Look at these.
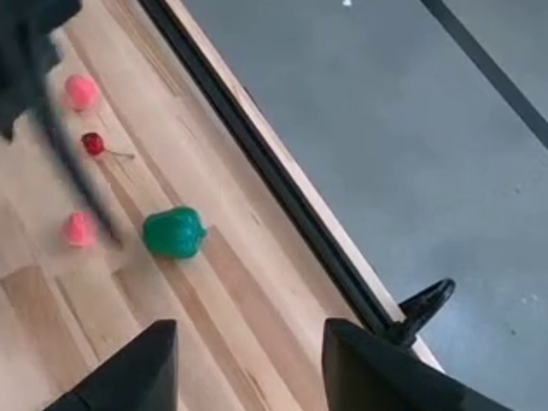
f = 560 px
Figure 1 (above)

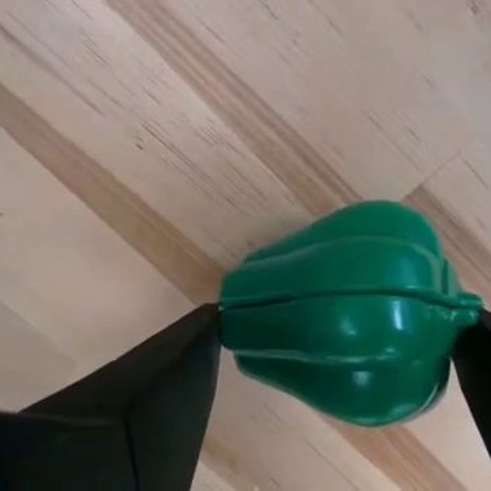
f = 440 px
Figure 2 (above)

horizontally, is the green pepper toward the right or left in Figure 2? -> Right
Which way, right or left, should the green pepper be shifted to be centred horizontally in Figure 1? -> Right
